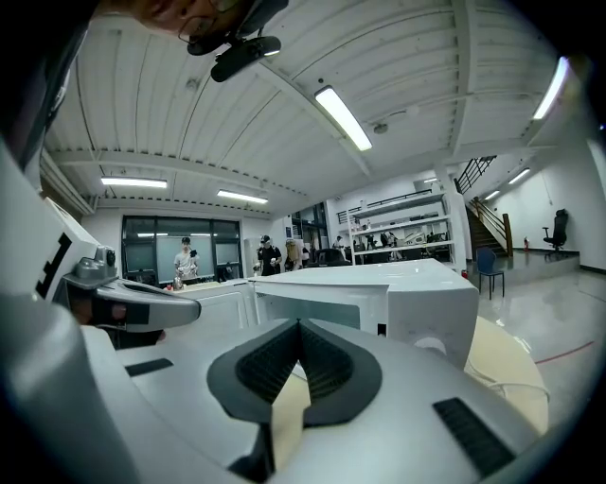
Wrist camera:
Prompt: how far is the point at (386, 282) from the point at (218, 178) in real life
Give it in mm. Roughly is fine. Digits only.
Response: 3027

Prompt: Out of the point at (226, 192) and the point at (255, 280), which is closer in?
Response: point at (255, 280)

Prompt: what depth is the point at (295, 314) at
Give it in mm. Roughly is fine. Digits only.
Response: 491

